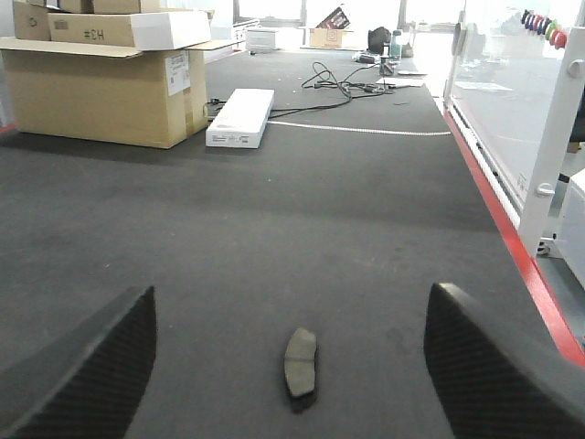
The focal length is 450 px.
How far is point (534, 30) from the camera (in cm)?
86.4
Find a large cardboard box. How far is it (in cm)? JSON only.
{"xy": [161, 31], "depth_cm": 98.0}
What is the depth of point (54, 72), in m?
1.130
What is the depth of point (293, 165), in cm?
108.3
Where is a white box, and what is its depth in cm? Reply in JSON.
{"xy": [569, 241], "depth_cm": 202.6}
